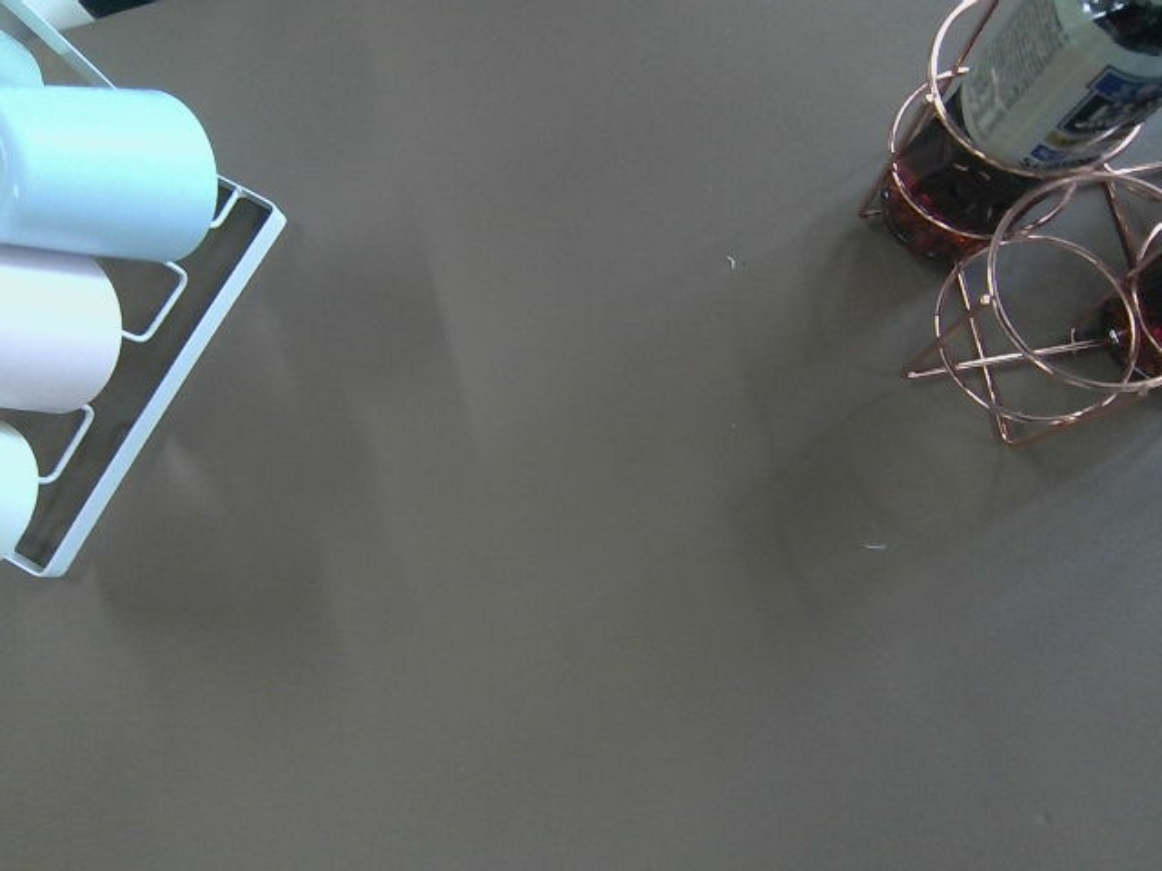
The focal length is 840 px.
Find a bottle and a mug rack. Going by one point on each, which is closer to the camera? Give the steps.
Bottle: pixel (1066, 77), depth ≈ 27.9 cm
Mug rack: pixel (175, 303), depth ≈ 45.5 cm
Compare the depths: 27.9 < 45.5
Closer: bottle
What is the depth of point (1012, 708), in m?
0.392
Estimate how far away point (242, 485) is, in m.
0.436
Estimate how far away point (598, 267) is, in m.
0.447
